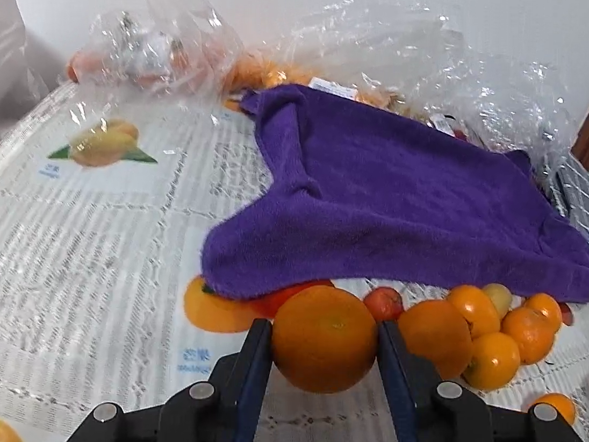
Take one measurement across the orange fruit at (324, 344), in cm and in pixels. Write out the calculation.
Real span ≈ 3.9 cm
Endpoints: (324, 285), (324, 393)
Span in pixels = 393 - 285 = 108 px
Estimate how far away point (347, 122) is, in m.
0.336
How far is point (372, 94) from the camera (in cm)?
38.4
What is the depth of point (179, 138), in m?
0.242
